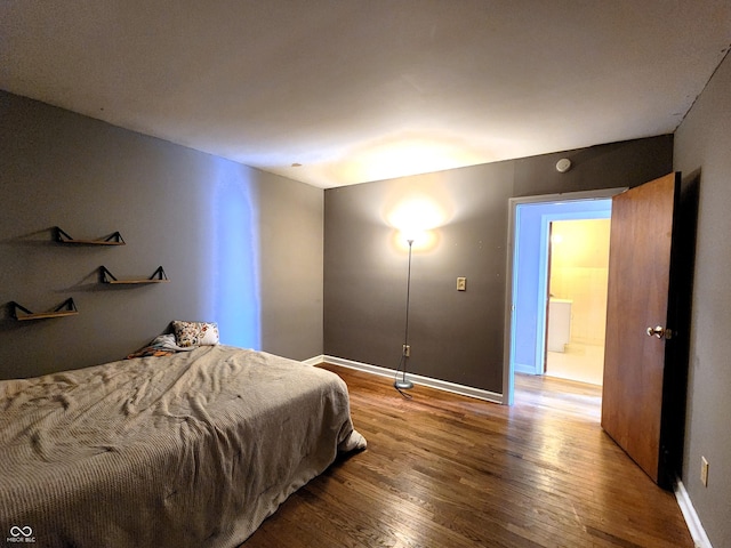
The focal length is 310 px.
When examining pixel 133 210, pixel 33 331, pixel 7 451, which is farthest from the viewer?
pixel 133 210

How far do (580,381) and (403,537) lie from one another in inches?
130

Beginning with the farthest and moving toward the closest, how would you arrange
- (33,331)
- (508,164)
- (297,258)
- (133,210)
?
(297,258), (508,164), (133,210), (33,331)

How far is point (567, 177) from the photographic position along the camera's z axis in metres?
2.73

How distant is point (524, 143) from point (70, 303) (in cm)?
369

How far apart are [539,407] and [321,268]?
2.98 metres

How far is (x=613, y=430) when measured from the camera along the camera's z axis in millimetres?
2436

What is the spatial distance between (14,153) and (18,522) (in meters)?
2.13

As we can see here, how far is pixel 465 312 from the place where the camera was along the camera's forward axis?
3258mm

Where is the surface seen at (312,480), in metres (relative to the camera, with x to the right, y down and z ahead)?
(-0.34, 1.31, 1.94)

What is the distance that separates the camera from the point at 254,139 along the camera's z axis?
2588mm

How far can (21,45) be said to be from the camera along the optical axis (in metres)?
1.48

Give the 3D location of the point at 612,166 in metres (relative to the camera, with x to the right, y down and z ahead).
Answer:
(2.06, -0.90, 2.55)

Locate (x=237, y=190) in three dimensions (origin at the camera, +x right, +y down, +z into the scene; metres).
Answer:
(-1.36, -0.89, 3.24)

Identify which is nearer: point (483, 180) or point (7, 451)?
point (7, 451)

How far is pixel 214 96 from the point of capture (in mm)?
1931

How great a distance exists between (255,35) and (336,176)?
2.20 meters

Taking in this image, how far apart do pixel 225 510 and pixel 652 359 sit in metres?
2.66

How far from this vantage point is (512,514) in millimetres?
1688

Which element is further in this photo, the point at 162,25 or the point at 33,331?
the point at 33,331

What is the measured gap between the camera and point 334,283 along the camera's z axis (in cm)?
418

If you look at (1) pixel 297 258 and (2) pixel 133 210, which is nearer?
(2) pixel 133 210

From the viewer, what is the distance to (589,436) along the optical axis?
2.49m
